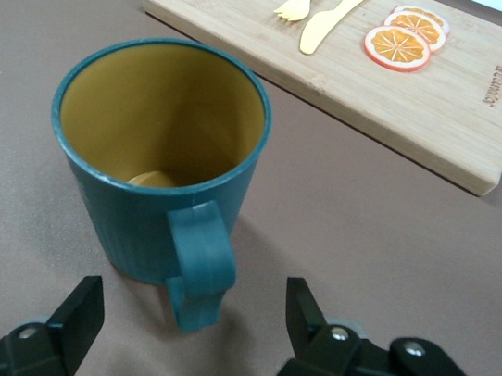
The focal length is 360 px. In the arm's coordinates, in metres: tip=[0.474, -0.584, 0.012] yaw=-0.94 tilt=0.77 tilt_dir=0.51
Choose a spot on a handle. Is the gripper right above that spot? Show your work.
Handle: at (200, 264)
Spot straight below the gripper: (194, 301)
Error right in the picture ≈ -0.001 m
Error up in the picture ≈ -0.008 m, ignoring height (the point only appears above the landing spot because of the viewpoint)
Picture right, in the arm's axes = (cos(yaw), sin(yaw)) = (cos(-0.94), sin(-0.94)) = (0.590, -0.808)
Picture up, in the arm's axes = (-sin(yaw), cos(yaw)) = (0.808, 0.590)
Move = error right × picture right + error up × picture up = -0.001 × (0.590, -0.808) + (-0.008) × (0.808, 0.590) = (-0.007, -0.004) m
New position = tip + move = (0.474, -0.584) + (-0.007, -0.004) = (0.467, -0.588) m
Distance to move = √((-0.007)² + (-0.004)²) = 0.008 m
Lined up (within 0.02 m)? 0.008 < 0.02, so yes
